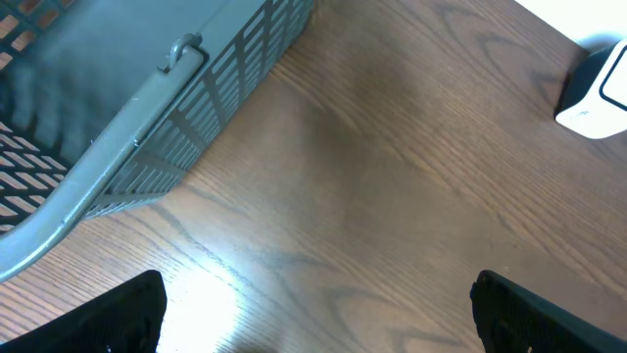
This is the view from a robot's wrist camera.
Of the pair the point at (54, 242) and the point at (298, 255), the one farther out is the point at (298, 255).
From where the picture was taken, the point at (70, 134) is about 40.2 centimeters away.
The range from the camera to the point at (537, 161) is 50.4 centimeters.
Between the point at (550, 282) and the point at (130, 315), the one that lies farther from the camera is the point at (550, 282).
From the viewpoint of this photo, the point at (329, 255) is 44.0 centimeters away.
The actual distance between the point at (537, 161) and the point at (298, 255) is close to 40.7 centimeters.
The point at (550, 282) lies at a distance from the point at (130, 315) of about 58.5 centimeters.
